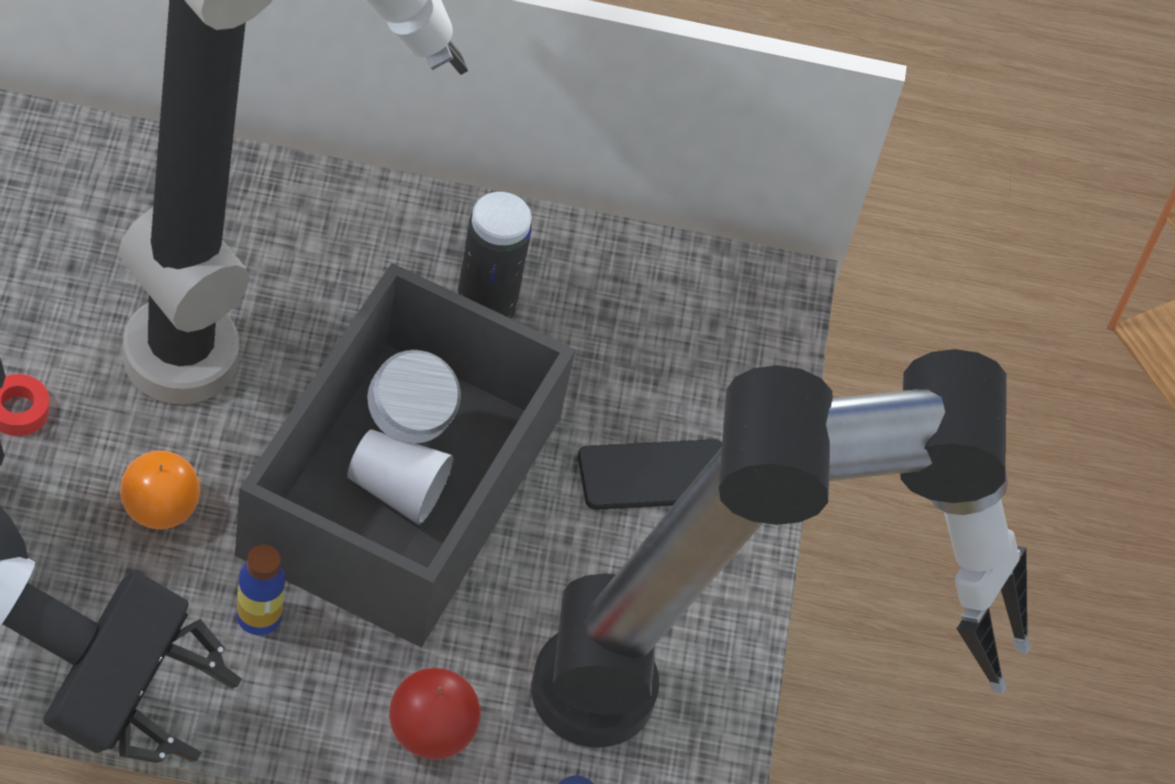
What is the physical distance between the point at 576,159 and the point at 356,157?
0.783ft

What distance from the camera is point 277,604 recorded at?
2762mm

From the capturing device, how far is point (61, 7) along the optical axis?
304.0cm

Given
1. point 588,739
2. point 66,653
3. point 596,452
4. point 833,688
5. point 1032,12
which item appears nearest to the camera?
point 66,653

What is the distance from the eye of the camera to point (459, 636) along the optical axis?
2.822 meters

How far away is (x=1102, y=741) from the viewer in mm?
3717

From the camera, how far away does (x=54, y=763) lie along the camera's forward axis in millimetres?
3511

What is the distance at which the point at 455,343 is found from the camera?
9.650 feet

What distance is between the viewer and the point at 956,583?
2604mm

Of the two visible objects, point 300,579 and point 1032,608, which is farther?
point 1032,608

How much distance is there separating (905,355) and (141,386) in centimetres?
139.2

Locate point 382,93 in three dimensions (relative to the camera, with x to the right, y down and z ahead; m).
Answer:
(-0.210, -0.306, 3.072)

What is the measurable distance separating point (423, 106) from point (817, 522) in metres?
1.005

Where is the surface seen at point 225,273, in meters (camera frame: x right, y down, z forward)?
(-0.338, -0.111, 2.793)

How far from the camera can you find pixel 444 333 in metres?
2.937

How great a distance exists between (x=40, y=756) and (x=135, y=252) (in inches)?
36.50

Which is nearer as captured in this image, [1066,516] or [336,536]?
[336,536]
